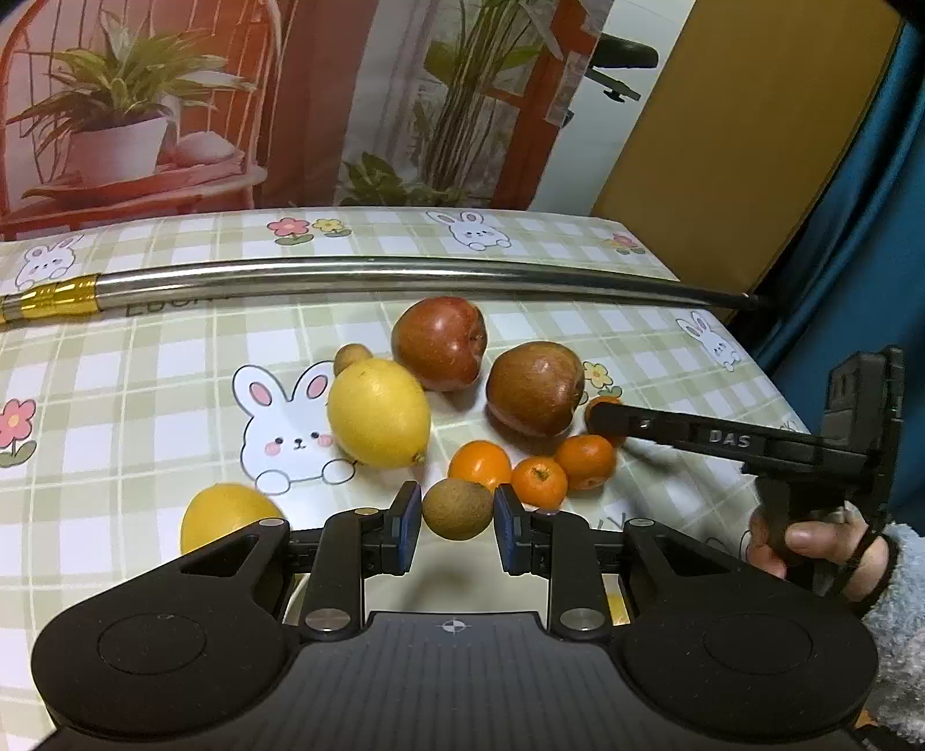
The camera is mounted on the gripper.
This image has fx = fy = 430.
[request] Sorting the red apple and the small round brown fruit at pixel (457, 506) by pixel row counted from the top, largest first, which ends up first in the list: the small round brown fruit at pixel (457, 506) or the red apple?
[reply] the small round brown fruit
[request] Rejecting the object shown higher in the frame, which of the red apple or the small round brown fruit at pixel (457, 506) would be chosen?
[reply] the small round brown fruit
[request] If I tell someone to run a cable straight from the camera to one object, which needs less cable, the small round brown fruit at pixel (457, 506) or the red apple?
[reply] the small round brown fruit
